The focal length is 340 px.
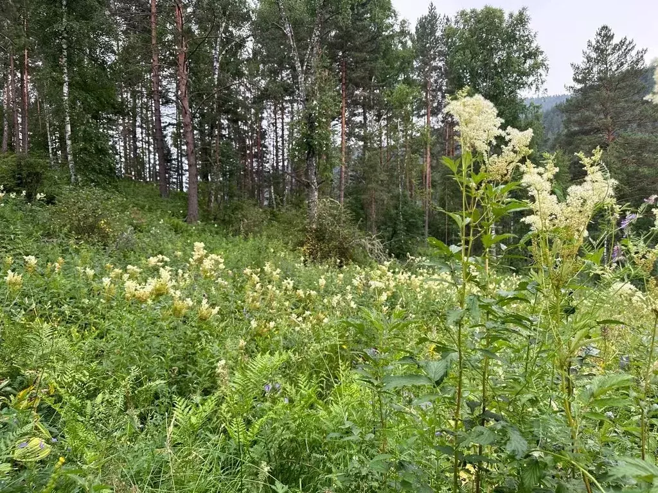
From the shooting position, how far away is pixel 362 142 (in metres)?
23.2

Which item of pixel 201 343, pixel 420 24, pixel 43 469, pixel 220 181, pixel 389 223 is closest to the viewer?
pixel 43 469

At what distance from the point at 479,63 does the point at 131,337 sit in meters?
19.9

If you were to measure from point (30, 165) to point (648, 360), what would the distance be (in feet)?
37.1

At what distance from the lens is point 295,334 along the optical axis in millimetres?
2941

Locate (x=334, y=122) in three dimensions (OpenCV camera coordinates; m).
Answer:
(0.32, -7.19, 19.62)

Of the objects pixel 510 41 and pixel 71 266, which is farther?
pixel 510 41

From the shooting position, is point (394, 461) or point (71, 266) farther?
point (71, 266)

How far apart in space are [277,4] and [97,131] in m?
8.42

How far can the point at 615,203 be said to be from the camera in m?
1.24

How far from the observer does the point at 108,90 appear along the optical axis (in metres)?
14.3

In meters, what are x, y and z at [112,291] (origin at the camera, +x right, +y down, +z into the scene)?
(-1.83, 0.38, 2.87)

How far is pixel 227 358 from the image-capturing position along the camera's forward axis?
230 cm

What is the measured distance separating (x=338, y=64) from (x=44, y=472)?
2040cm

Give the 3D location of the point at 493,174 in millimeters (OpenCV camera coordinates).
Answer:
(619, -271, 1274)

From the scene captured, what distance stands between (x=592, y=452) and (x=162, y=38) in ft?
50.0

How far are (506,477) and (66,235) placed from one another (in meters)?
6.65

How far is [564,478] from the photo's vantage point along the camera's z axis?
3.43 feet

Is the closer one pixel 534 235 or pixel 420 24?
pixel 534 235

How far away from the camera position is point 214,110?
64.3ft

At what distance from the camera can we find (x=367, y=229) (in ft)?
68.2

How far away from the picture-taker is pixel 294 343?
9.47 feet

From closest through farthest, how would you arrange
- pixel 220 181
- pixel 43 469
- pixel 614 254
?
pixel 43 469 < pixel 614 254 < pixel 220 181
